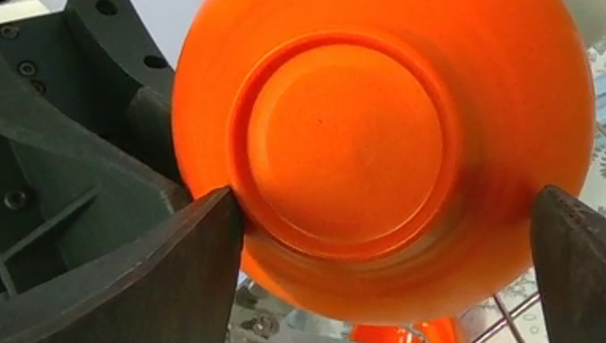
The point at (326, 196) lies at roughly 130 mm from the camera.
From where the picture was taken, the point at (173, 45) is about 845 mm away.
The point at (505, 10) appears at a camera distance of 128 mm.
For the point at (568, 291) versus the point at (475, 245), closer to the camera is the point at (568, 291).
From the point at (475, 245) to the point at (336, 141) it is 37 mm.
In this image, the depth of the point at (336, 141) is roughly 128 mm.
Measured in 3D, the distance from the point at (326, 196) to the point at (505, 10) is 50 mm.
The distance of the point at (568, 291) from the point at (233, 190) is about 67 mm.
